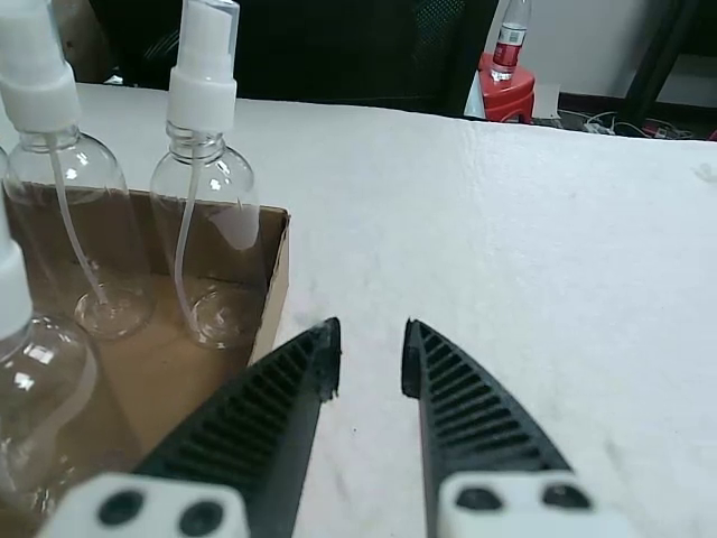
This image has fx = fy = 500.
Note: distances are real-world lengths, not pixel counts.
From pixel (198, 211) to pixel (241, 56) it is 0.457 metres.
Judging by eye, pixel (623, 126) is 1.939 metres from the camera.
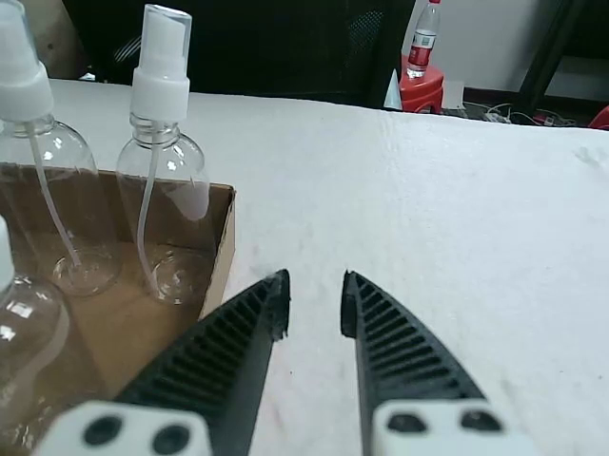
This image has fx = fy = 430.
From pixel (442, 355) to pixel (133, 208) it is 0.208 metres.
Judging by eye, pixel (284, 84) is 0.664 metres from the camera.
